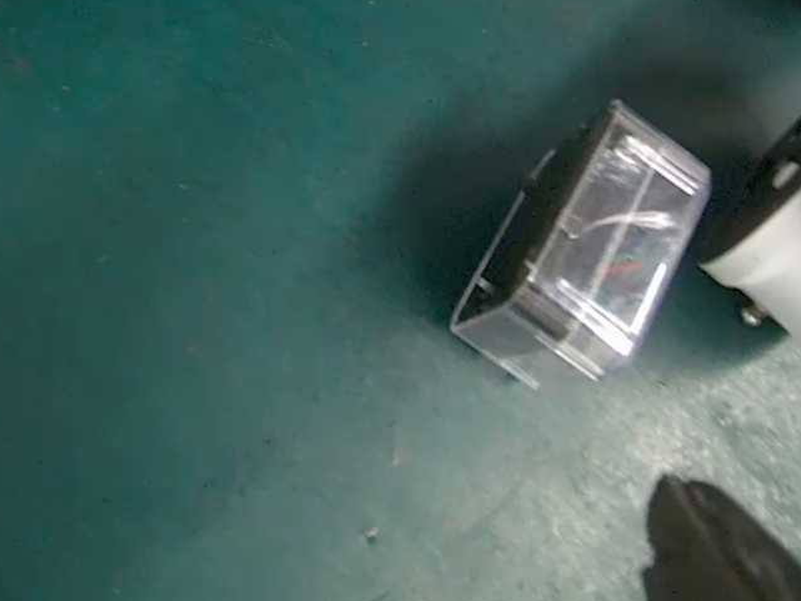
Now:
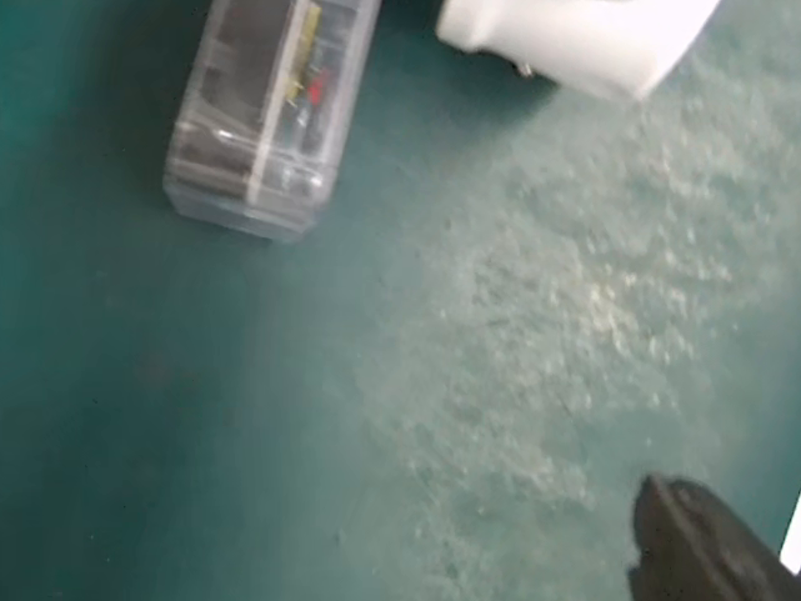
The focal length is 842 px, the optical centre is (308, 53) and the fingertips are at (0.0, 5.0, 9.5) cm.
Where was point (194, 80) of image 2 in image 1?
[546, 235]
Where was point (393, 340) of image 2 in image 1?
[590, 507]
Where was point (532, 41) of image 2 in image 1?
[800, 301]
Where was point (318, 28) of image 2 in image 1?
[642, 230]
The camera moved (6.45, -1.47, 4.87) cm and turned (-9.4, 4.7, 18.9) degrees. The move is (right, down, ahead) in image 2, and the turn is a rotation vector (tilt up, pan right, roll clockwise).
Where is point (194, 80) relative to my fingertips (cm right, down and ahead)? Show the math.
In image 1: (546, 235)
Lens distortion: small
With the camera's turn undone = (546, 235) rotated by (9.4, -4.7, -18.9) degrees = (493, 22)
Disparity in x = 493 - 194 = 299 px
Pixels from centre = 493 - 308 = 185 px
Depth = (focal length · move right - pixels from centre · move ahead) / disparity = (842 · 6.45 - 185 · 4.87) / 299 = (5430.9 - 900.95) / 299 = 4529.95 / 299 = 15.2 cm
Right of the camera = (x - centre x) · depth / focal length = (194 - 308) · 15.2 / 842 = -2.1 cm
Down from the camera = (y - centre y) · depth / focal length = (80 - 53) · 15.2 / 842 = 0.5 cm
From the fingertips = (right, down, depth) - fingertips = (-2.1, 0.5, 15.2) - (0.0, 5.0, 9.5) = (-2.1, -4.5, 5.7) cm
Between the fingers? no
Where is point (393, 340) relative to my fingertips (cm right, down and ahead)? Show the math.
In image 1: (590, 507)
Lens distortion: small
With the camera's turn undone = (590, 507) rotated by (9.4, -4.7, -18.9) degrees = (600, 242)
Disparity in x = 600 - 393 = 207 px
Pixels from centre = 600 - 308 = 292 px
Depth = (focal length · move right - pixels from centre · move ahead) / disparity = (842 · 6.45 - 292 · 4.87) / 207 = (5430.9 - 1422.04) / 207 = 4008.86 / 207 = 19.4 cm
Right of the camera ≈ 1.9 cm
Down from the camera ≈ 6.2 cm
From the fingertips = (right, down, depth) - fingertips = (1.9, 6.2, 19.4) - (0.0, 5.0, 9.5) = (1.9, 1.2, 9.9) cm
Between the fingers? no
